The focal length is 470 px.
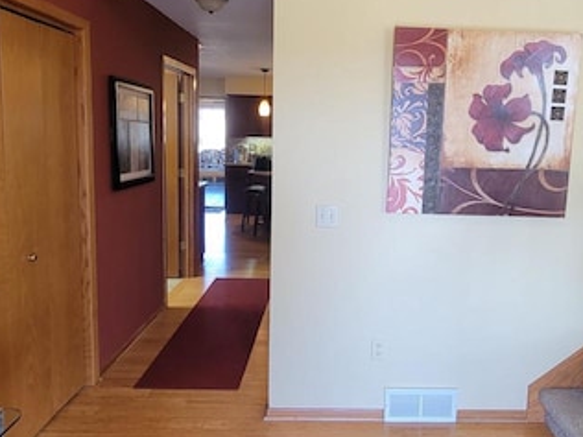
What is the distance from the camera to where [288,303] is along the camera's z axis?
2375mm

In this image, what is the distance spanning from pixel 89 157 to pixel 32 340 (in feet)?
3.13

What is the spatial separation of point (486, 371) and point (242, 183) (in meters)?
6.07

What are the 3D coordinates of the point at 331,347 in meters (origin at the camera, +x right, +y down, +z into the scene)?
(0.22, 0.63, 2.41)

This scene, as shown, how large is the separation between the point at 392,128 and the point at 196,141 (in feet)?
10.3

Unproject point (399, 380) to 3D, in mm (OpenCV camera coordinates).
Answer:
(559, 800, 2414)

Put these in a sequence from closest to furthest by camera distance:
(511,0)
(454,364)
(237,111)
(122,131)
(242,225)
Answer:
1. (511,0)
2. (454,364)
3. (122,131)
4. (242,225)
5. (237,111)

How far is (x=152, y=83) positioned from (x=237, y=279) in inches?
83.8

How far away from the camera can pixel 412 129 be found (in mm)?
2126

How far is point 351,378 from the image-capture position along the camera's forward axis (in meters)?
2.43

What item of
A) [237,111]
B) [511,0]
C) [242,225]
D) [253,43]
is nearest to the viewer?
[511,0]

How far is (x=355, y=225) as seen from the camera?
7.45ft

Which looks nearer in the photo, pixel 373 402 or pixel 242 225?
pixel 373 402

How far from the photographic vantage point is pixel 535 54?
2.01 meters

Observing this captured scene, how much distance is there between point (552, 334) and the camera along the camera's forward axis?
2311mm

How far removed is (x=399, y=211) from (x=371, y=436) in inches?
43.3

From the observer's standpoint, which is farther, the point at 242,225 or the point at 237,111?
the point at 237,111

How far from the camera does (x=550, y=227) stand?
219cm

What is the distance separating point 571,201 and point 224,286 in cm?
324

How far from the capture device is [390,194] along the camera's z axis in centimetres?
221

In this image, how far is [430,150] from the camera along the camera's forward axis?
84.1 inches

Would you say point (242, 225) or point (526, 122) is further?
point (242, 225)

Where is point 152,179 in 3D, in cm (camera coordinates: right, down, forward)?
(-101, -31, 364)
